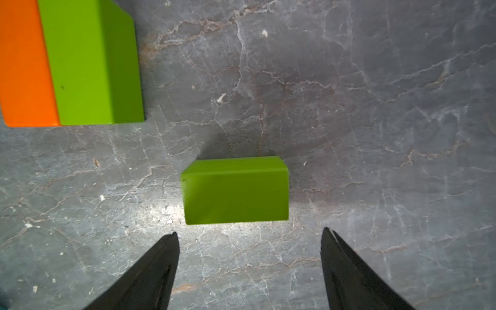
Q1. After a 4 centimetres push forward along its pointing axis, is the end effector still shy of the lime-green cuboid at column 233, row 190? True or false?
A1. False.

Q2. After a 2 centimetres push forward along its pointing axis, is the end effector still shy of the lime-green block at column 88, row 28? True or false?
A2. True.

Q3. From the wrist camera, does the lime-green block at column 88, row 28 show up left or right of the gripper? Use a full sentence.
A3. In this image, the lime-green block at column 88, row 28 sits on the gripper's left.

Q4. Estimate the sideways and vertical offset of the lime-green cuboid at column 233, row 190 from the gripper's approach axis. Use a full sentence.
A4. To center the lime-green cuboid at column 233, row 190 on the tool axis, the gripper moves 1.1 centimetres to the left and 2.5 centimetres up.

